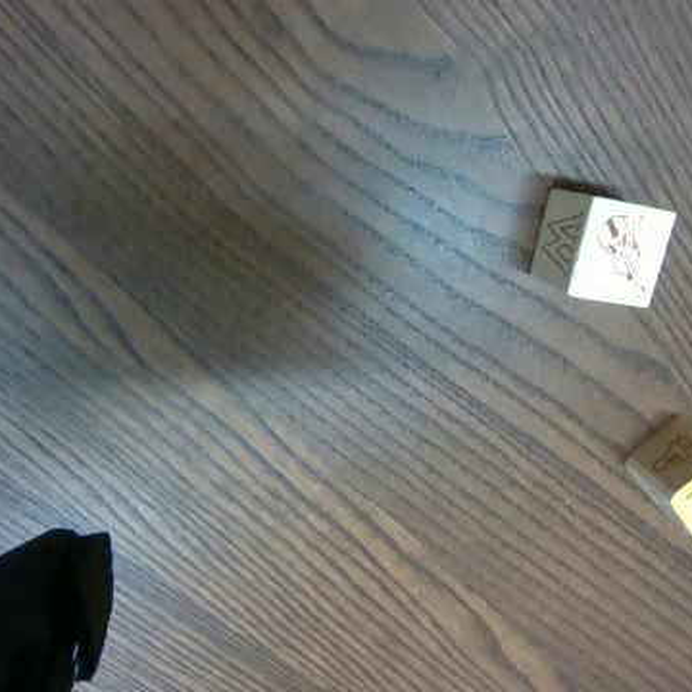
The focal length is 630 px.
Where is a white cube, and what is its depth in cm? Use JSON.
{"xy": [600, 248], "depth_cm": 18.7}
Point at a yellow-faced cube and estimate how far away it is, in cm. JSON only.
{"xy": [687, 469], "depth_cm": 22.8}
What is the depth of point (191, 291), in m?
0.19
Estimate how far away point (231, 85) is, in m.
0.18
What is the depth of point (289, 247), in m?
0.20
